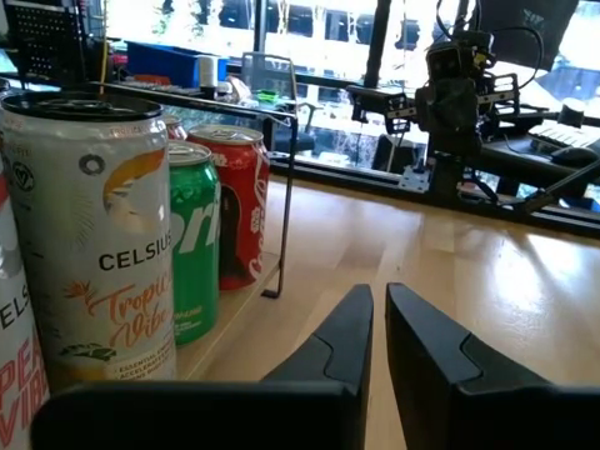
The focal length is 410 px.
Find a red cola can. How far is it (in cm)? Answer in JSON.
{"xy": [235, 143], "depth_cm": 27.7}
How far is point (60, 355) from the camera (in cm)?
17.1
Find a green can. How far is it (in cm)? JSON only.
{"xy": [193, 174], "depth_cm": 21.9}
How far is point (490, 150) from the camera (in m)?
0.98
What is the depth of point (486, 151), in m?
0.98
